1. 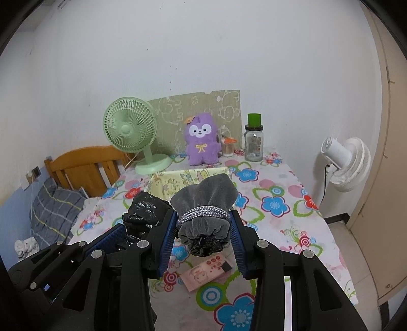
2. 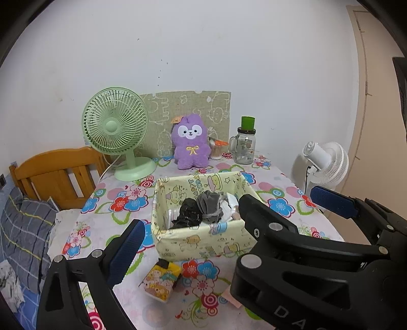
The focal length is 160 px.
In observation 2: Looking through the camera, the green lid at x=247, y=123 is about 53.9 cm away.
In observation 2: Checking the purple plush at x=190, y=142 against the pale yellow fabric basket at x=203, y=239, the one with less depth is the pale yellow fabric basket.
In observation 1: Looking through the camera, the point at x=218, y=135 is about 70.5 cm away.
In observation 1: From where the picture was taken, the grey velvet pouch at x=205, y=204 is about 10.9 cm away.
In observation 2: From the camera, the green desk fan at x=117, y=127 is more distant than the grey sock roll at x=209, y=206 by 9.7 cm.
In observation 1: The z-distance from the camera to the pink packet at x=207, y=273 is 24.2 cm.
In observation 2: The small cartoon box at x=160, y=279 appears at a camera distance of 20.9 cm.
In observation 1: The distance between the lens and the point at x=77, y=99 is 61.6 cm.
